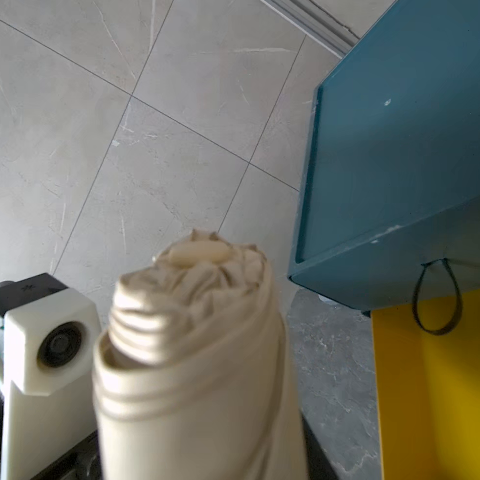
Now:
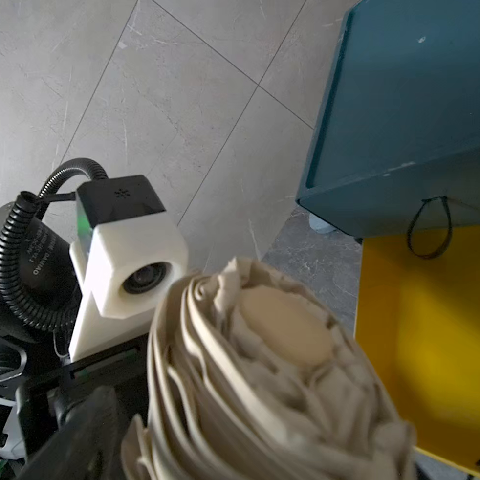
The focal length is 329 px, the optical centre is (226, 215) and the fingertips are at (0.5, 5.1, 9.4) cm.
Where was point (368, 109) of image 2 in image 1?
[348, 174]
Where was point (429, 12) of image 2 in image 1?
[391, 76]
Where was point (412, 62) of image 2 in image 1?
[385, 124]
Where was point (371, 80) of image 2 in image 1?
[349, 147]
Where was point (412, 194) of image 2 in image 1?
[410, 258]
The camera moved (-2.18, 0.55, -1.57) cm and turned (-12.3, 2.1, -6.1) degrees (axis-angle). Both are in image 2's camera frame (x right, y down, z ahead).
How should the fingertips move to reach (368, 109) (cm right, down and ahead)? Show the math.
Same point in image 1: (348, 174)
Lens distortion: small
With the camera's turn undone = (348, 174) rotated by (12.3, -2.1, 6.1) degrees = (347, 114)
Parallax in x = 347 - 368 = -21 px
Pixels from centre = 347 - 226 = 121 px
Depth = (focal length × move right - pixels from centre × move ahead) / parallax = (329 × (-2.18) - 121 × (-1.57)) / (-21) = (-717.22 - (-189.97)) / (-21) = -527.25 / (-21) = 25.1 cm
Right of the camera ≈ 10.9 cm
Down from the camera ≈ -7.6 cm
From the fingertips = (right, down, depth) - fingertips = (10.9, -7.6, 25.1) - (0.5, 5.1, 9.4) = (10.4, -12.7, 15.7) cm
Is that point where the fingertips would close? no
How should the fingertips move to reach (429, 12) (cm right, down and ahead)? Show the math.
Same point in image 1: (391, 76)
Lens distortion: small, but non-square pixels can throw off triangulation
Estimated depth ≈ 22.9 cm
Right of the camera ≈ 14.2 cm
Down from the camera ≈ -13.2 cm
From the fingertips = (right, down, depth) - fingertips = (14.2, -13.2, 22.9) - (0.5, 5.1, 9.4) = (13.7, -18.3, 13.5) cm
Is that point where the fingertips would close? no
